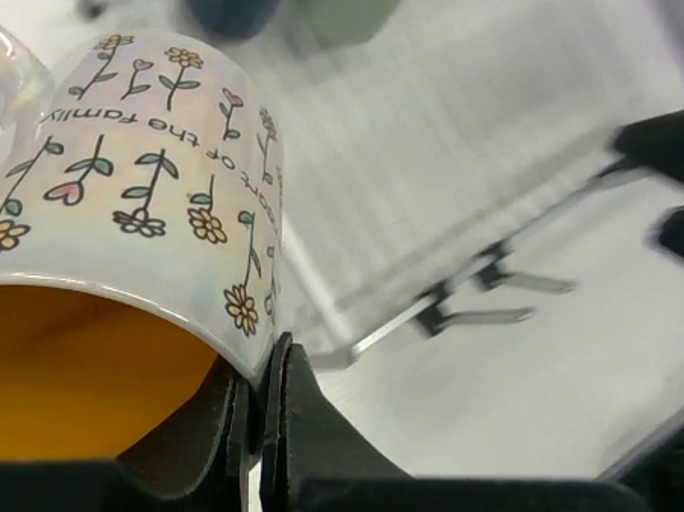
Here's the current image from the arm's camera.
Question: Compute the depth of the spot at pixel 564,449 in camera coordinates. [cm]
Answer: 51.6 centimetres.

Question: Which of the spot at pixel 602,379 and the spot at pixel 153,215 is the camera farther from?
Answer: The spot at pixel 602,379.

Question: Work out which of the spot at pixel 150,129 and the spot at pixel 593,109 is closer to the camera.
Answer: The spot at pixel 150,129.

